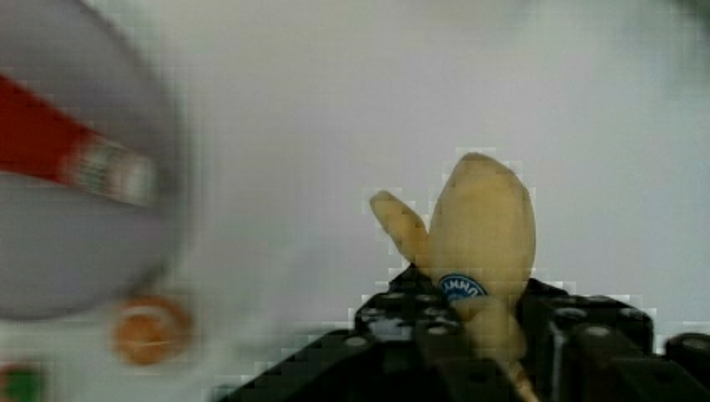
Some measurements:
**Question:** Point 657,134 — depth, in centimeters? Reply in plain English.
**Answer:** The distance between the lens and point 657,134 is 38.1 cm.

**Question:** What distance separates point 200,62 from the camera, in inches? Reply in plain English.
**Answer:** The z-distance from the camera to point 200,62 is 15.7 in.

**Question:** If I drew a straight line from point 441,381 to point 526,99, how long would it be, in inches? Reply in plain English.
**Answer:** Going straight from point 441,381 to point 526,99 covers 13.3 in.

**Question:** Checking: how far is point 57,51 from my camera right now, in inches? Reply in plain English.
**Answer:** Point 57,51 appears at a camera distance of 15.6 in.

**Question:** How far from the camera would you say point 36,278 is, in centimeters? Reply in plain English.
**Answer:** Point 36,278 lies at roughly 39.3 cm from the camera.

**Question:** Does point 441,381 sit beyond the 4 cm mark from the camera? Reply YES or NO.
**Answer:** YES

